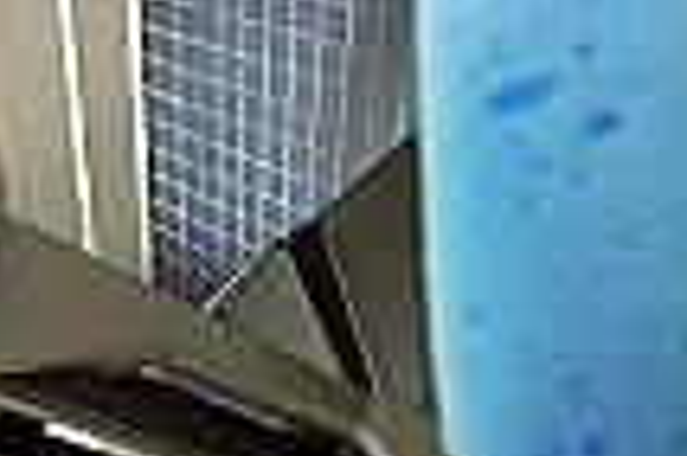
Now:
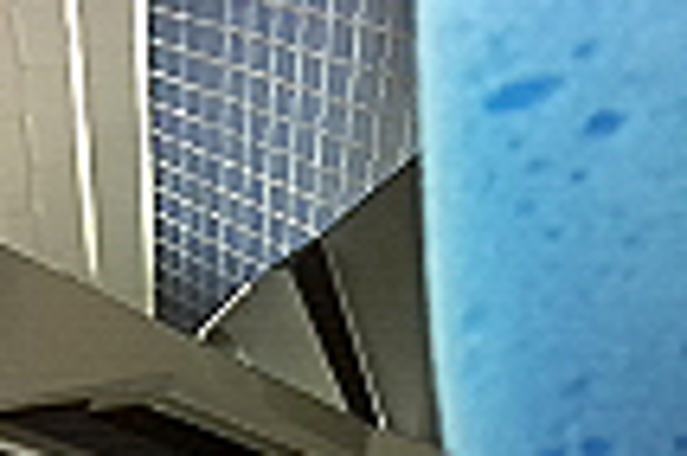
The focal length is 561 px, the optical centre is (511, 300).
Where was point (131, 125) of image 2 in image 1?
[125, 112]
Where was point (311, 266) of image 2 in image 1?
[310, 252]
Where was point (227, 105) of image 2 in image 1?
[222, 92]
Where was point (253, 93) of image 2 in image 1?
[248, 79]
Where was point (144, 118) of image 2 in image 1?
[138, 105]
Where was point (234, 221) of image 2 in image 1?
[233, 208]
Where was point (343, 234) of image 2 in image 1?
[339, 215]
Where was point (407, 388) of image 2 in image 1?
[406, 362]
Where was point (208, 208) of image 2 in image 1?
[207, 195]
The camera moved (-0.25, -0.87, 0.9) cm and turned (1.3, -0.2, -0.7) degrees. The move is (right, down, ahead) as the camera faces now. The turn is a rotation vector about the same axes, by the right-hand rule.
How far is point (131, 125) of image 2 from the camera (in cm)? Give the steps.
In image 1: (125, 112)
Lens distortion: small
Corrected for the turn = (125, 112) rotated by (-1.3, 0.2, 0.7) degrees = (133, 122)
Shift in y = 122 - 125 = -3 px, too small to triangulate
Depth by eye: about 103.7 cm
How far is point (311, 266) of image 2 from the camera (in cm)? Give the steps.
In image 1: (310, 252)
Lens distortion: small
Corrected for the turn = (310, 252) rotated by (-1.3, 0.2, 0.7) degrees = (313, 262)
Shift in y = 262 - 266 = -4 px, too small to triangulate
Depth by eye: about 56.5 cm
